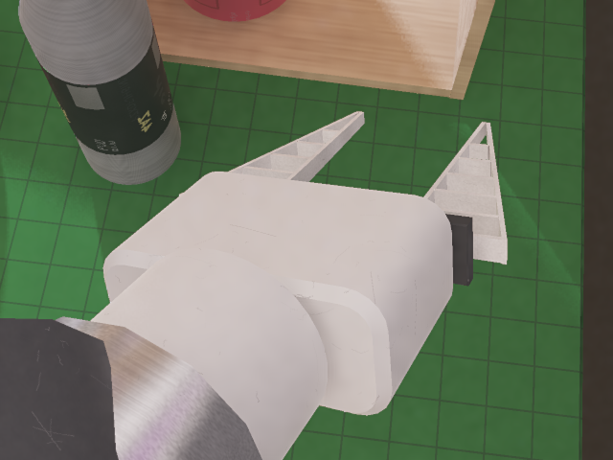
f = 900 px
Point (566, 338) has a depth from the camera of 51 cm.
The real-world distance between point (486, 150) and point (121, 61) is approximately 19 cm.
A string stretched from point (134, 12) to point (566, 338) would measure 29 cm.
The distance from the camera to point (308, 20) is 58 cm.
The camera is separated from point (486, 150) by 35 cm.
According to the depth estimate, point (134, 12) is 42 cm from the camera.
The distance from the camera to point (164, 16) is 58 cm.
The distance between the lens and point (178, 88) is 57 cm.
